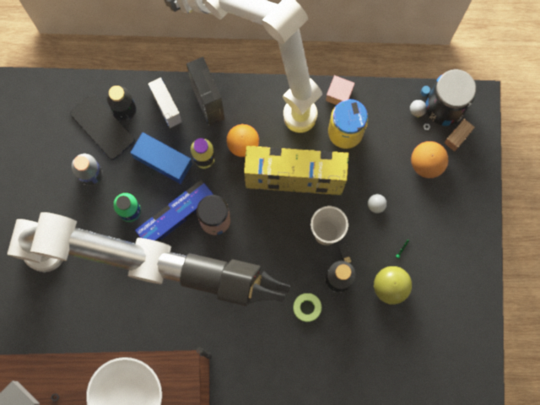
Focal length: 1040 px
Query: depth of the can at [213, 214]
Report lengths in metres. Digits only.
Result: 2.12
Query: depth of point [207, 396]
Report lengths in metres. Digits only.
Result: 2.16
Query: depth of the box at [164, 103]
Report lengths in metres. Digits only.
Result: 2.22
